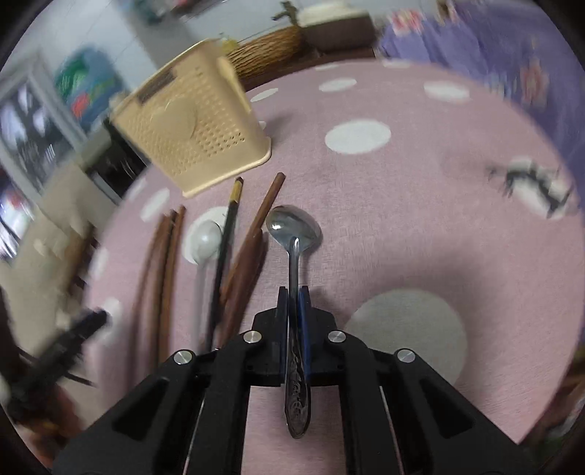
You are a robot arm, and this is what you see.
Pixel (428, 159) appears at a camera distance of 161 mm.
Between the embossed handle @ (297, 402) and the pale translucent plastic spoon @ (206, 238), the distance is 154 mm.
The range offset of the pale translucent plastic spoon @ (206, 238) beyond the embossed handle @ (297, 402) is 108 mm.
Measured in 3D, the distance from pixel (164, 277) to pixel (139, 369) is 100 mm.
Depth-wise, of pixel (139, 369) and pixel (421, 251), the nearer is pixel (421, 251).
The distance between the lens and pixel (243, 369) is 60 mm.
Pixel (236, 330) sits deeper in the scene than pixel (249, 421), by 40 mm.
